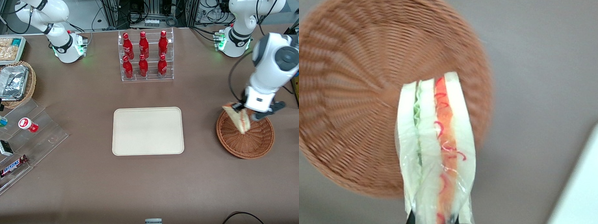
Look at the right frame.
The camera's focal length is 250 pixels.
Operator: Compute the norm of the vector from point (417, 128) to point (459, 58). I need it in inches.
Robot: Close to 8.7 inches.
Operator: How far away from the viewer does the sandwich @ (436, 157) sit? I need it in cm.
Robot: Approximately 15.1 centimeters.
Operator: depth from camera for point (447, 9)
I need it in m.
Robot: 0.335 meters from the camera.
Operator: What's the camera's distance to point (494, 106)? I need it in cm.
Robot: Looks like 40.0 centimeters.
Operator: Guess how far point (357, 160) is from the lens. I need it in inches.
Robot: I'd say 15.5 inches.
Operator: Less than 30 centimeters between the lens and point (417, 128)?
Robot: Yes.
